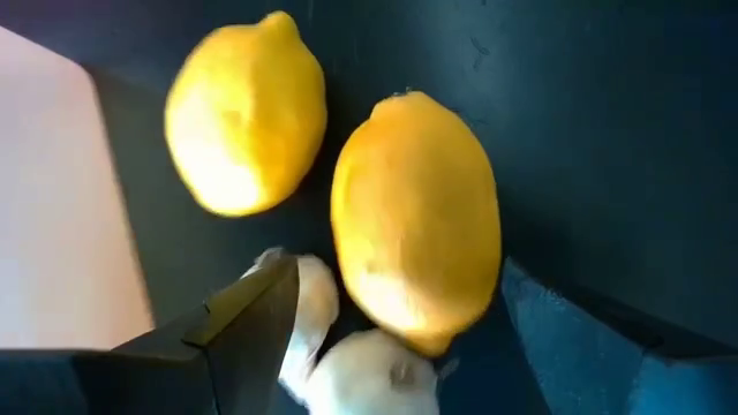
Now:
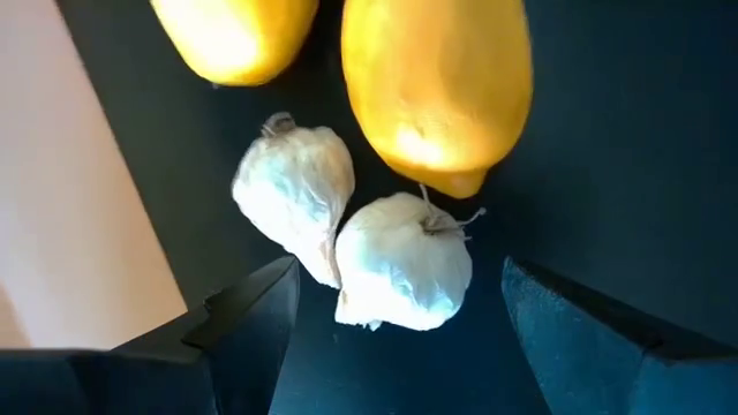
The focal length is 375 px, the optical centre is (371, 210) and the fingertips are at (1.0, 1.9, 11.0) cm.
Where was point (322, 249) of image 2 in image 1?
[299, 374]
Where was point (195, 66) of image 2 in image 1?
[202, 203]
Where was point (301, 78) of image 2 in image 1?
[299, 200]
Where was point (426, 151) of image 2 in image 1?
[395, 315]
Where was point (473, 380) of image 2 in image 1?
out of view
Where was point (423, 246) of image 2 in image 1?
[390, 403]
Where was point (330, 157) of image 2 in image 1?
[314, 292]
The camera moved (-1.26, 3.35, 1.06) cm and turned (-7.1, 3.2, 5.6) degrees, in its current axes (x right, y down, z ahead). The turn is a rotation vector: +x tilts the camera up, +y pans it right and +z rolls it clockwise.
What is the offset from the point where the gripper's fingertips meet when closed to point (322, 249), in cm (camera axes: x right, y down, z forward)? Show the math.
In image 1: (299, 374)
Lens distortion: small
Without the rotation = (299, 374) rotated by (7.1, -3.2, -5.6) degrees = (295, 330)
Shift in y = 330 − 249 = 81 px
Pixels from centre = 330 − 210 = 120 px
Depth = (focal length × move down − pixels from centre × move ahead) ÷ shift = (375 × 3.35 − 120 × 1.06) ÷ 81 = (1256.25 − 127.2) ÷ 81 = 1129.05 ÷ 81 = 13.9 cm
Right of the camera = (x − centre x) × depth ÷ focal length = (322 − 371) × 13.9 ÷ 375 = -1.8 cm
Down from the camera = (y − centre y) × depth ÷ focal length = (249 − 210) × 13.9 ÷ 375 = 1.4 cm
From the fingertips = (right, down, depth) − fingertips = (-1.8, 1.4, 13.9) − (1.0, 1.9, 11.0) = (-2.8, -0.5, 2.9) cm
If I closed now, would that point be between the fingertips? no
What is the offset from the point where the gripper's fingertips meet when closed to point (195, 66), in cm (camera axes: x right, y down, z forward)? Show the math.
In image 1: (202, 203)
Lens distortion: small
Without the rotation = (202, 203) rotated by (7.1, -3.2, -5.6) degrees = (173, 174)
Shift in y = 174 − 66 = 108 px
Pixels from centre = 174 − 210 = -36 px
Depth = (focal length × move down − pixels from centre × move ahead) ÷ shift = (375 × 3.35 − (-36) × 1.06) ÷ 108 = (1256.25 − (-38.16)) ÷ 108 = 1294.41 ÷ 108 = 12.0 cm
Right of the camera = (x − centre x) × depth ÷ focal length = (195 − 371) × 12.0 ÷ 375 = -5.6 cm
Down from the camera = (y − centre y) × depth ÷ focal length = (66 − 210) × 12.0 ÷ 375 = -4.6 cm
From the fingertips = (right, down, depth) − fingertips = (-5.6, -4.6, 12.0) − (1.0, 1.9, 11.0) = (-6.6, -6.5, 1.0) cm
If I closed now, would that point be between the fingertips? no
